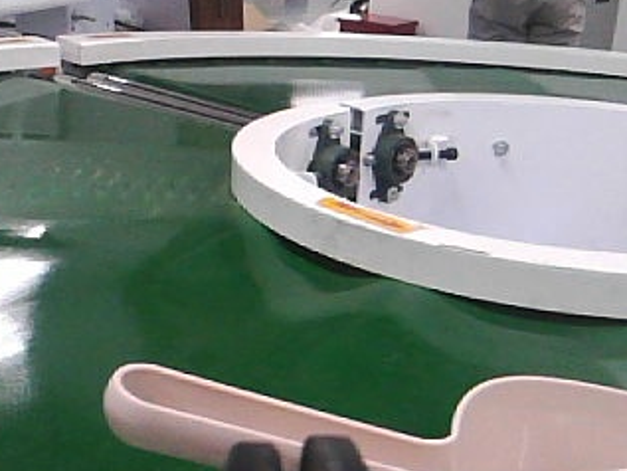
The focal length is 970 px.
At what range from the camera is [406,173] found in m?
1.135

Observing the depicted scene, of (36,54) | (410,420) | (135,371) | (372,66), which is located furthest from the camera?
(372,66)

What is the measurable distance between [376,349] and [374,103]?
582mm

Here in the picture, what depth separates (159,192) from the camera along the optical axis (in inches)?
33.31

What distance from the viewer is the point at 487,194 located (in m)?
1.190

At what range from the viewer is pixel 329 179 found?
1.014m

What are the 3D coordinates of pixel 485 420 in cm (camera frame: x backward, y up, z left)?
(-39.8, -7.5, -7.0)

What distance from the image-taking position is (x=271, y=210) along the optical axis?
745 millimetres

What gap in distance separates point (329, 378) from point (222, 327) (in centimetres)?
8.7

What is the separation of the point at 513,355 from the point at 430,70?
1146 mm

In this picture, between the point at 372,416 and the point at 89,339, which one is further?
the point at 89,339

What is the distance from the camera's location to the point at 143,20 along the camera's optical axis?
85.26 inches

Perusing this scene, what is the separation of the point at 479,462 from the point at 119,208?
0.474 meters

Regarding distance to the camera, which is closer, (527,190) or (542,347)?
(542,347)

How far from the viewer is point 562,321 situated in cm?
63.0

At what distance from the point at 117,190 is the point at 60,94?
0.440 m

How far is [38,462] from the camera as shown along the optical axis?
438 mm

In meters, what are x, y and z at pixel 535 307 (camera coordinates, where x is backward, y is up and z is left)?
(-0.639, -0.047, -0.143)

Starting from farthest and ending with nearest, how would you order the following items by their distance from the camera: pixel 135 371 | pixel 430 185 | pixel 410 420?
pixel 430 185 > pixel 410 420 > pixel 135 371

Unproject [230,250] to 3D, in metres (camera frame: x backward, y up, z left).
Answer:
(-0.718, -0.011, 0.062)

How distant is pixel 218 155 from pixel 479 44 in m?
0.869

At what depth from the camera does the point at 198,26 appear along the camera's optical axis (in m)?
2.045

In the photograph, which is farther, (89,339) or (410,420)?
(89,339)
